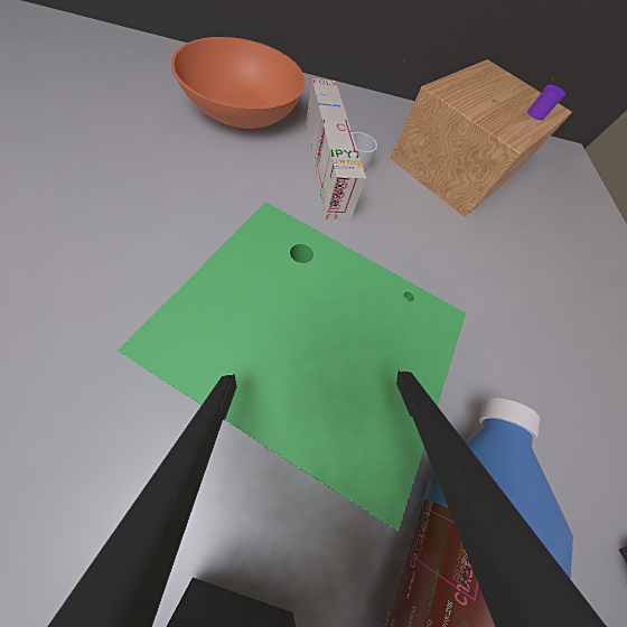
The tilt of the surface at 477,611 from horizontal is 35°.
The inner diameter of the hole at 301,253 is 1.8cm.
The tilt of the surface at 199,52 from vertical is 22°.
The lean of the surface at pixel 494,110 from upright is 90°.
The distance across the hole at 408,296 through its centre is 0.8cm.
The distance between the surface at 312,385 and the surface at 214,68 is 37.6cm.
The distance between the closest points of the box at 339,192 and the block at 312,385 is 4.7cm.
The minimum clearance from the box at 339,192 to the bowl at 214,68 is 0.7cm.
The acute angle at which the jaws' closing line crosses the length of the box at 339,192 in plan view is 83°.
